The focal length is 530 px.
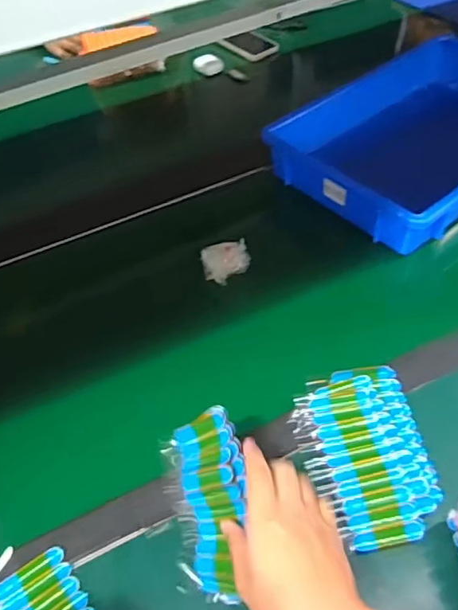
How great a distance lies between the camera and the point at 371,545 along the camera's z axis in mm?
458

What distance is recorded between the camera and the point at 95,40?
113.2 centimetres

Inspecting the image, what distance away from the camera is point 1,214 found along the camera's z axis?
3.462 ft

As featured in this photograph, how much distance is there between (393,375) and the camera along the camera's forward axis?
0.583 metres

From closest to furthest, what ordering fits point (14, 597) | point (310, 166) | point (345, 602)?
point (345, 602) → point (14, 597) → point (310, 166)

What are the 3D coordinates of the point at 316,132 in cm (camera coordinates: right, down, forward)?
(13.2, -26.0, 81.3)

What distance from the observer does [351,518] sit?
472 millimetres

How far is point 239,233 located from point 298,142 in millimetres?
288

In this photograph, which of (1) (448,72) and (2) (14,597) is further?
(1) (448,72)

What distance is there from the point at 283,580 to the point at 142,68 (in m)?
1.020

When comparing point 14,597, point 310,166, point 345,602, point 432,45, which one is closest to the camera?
point 345,602

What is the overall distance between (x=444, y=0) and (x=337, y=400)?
3.720 feet

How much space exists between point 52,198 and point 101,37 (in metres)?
0.354

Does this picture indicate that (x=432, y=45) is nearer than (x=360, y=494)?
No

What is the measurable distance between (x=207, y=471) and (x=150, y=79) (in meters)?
0.944

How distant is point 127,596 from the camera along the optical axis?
1.491ft

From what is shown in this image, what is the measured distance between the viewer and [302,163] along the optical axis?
78.4 centimetres

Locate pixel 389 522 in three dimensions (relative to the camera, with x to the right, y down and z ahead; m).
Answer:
(0.143, 0.195, 0.469)

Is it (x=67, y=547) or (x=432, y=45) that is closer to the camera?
(x=67, y=547)

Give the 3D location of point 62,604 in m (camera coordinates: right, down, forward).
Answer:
(-0.145, 0.260, 0.449)

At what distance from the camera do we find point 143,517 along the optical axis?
1.642 ft

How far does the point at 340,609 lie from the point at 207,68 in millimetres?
1020

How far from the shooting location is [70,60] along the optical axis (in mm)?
1106
